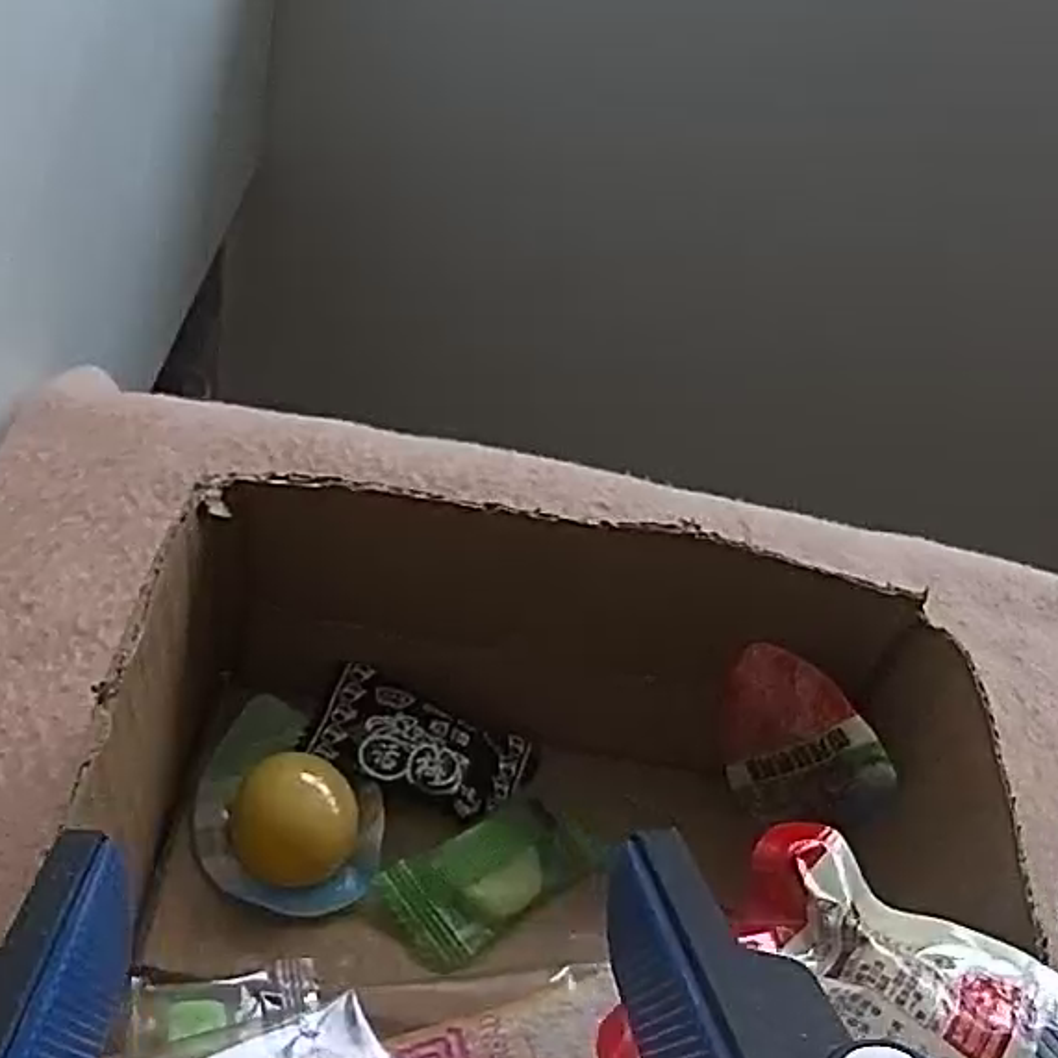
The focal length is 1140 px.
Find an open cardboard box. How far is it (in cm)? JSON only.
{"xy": [579, 545], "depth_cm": 23.2}
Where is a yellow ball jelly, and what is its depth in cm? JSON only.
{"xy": [295, 814], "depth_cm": 21.9}
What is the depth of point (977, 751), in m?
0.203
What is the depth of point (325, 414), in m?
0.856
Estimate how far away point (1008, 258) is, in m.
0.679
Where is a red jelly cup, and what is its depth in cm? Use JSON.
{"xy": [801, 730], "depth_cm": 23.1}
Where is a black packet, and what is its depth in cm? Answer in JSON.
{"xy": [421, 749], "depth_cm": 24.2}
